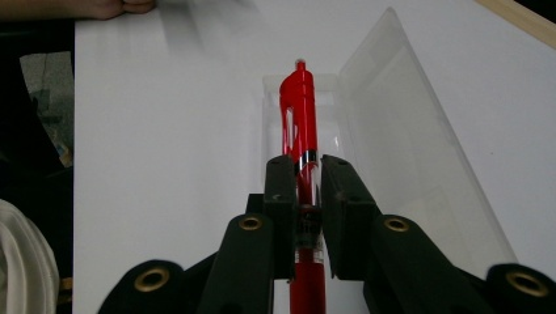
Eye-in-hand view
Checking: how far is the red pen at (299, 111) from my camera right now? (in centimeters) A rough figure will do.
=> 10 centimeters.
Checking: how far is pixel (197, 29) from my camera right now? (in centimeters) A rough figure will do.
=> 35 centimeters.
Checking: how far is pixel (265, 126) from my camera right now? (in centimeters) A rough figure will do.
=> 26 centimeters.
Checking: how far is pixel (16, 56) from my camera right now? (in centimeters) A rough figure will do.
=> 36 centimeters.
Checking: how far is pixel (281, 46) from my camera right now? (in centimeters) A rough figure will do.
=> 33 centimeters.
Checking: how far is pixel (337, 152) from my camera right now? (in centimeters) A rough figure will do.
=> 24 centimeters.
